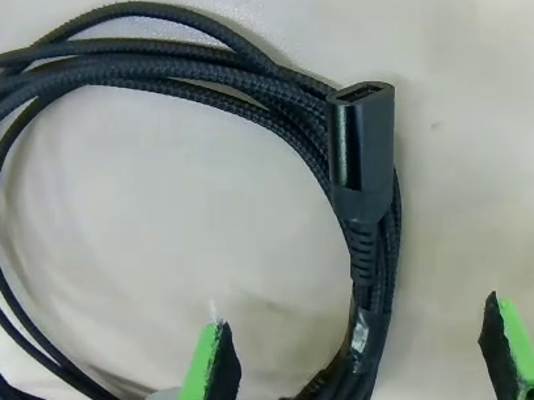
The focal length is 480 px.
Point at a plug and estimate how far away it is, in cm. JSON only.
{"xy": [361, 138], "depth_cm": 10.3}
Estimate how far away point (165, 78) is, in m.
0.122
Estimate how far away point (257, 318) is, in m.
0.164
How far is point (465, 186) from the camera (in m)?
0.139
